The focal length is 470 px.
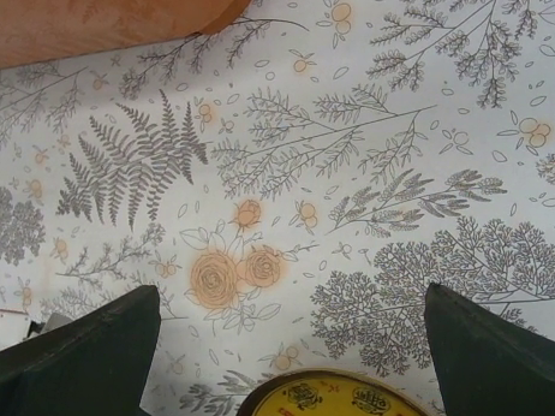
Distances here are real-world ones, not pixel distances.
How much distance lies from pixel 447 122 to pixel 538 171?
5.8 cm

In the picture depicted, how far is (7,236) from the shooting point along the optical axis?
17.15 inches

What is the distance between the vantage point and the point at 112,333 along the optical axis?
0.110 meters

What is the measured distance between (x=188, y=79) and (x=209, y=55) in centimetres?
2.4

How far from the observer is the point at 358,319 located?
0.986 feet

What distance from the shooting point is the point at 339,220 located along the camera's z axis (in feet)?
1.008

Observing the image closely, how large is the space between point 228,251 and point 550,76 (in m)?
0.229

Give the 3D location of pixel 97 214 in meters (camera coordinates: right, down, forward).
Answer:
(-0.147, 0.006, 0.392)

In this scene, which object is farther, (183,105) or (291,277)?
(183,105)

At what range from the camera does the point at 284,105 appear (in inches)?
12.78

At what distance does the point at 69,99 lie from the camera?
406 millimetres

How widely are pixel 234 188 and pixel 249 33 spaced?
10.8cm

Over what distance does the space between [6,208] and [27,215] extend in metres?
0.027

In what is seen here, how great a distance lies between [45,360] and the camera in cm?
8.6

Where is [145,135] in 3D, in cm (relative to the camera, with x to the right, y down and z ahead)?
(-10.1, -5.6, 37.2)

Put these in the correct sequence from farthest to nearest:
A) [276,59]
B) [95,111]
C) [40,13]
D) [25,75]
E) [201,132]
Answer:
[25,75], [95,111], [201,132], [276,59], [40,13]

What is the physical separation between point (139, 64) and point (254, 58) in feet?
0.327

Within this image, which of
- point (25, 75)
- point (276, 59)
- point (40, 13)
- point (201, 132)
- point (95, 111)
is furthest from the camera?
point (25, 75)

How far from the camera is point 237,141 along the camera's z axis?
0.339 m

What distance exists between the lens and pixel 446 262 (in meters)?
0.279

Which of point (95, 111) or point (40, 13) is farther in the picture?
point (95, 111)

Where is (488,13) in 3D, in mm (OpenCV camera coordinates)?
(122, -112, 272)

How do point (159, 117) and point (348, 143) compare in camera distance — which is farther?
point (159, 117)
